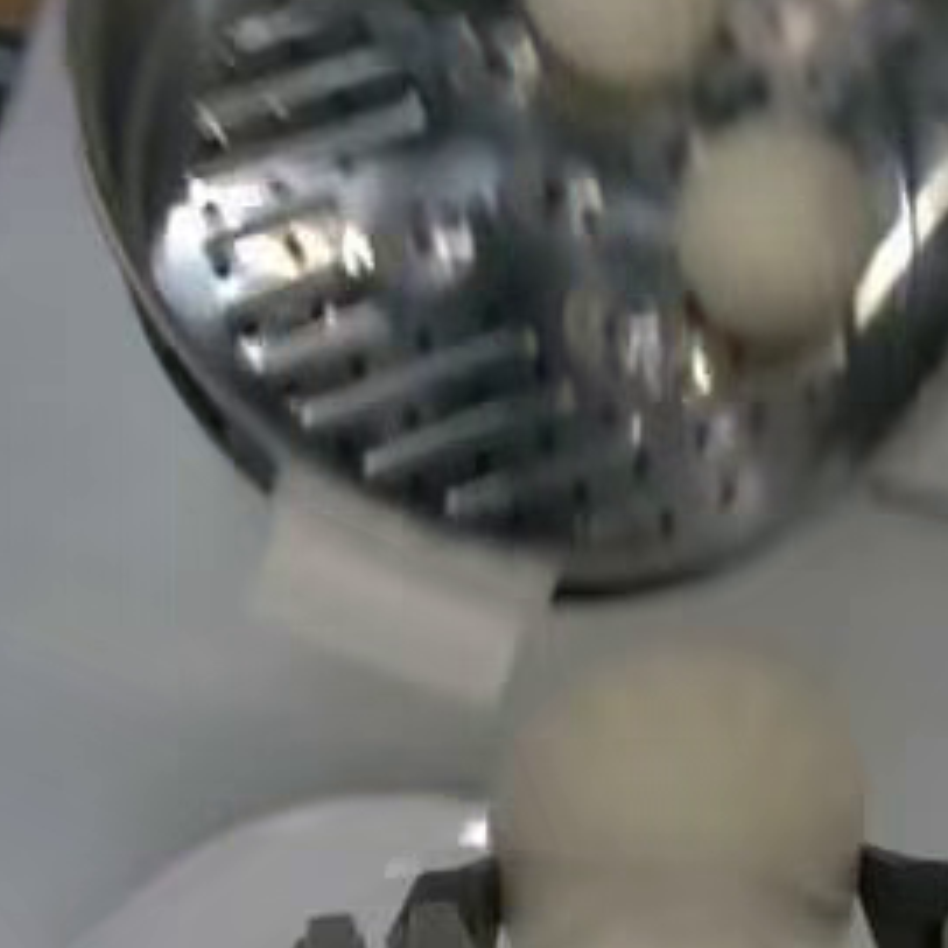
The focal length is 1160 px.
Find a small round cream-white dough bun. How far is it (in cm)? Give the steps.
Pixel: (631, 33)
Endpoints: (533, 22), (718, 22)
Size in pixels = 718 − 533 = 185 px
Physical size ≈ 6.5 cm
Distance = focal length × physical size ÷ size in pixels = 1160 × 6.5 ÷ 185 = 40.8 cm
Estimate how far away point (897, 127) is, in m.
0.413
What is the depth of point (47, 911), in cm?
48.2
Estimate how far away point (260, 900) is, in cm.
48.7
